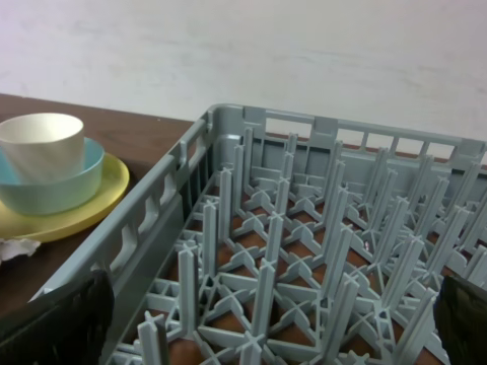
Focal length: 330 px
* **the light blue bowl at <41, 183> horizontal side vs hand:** Left.
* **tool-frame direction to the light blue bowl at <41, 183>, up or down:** Down.
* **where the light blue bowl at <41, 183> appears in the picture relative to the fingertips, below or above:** Above.
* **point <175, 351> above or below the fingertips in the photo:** Below.
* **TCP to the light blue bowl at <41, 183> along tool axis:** 227 millimeters.
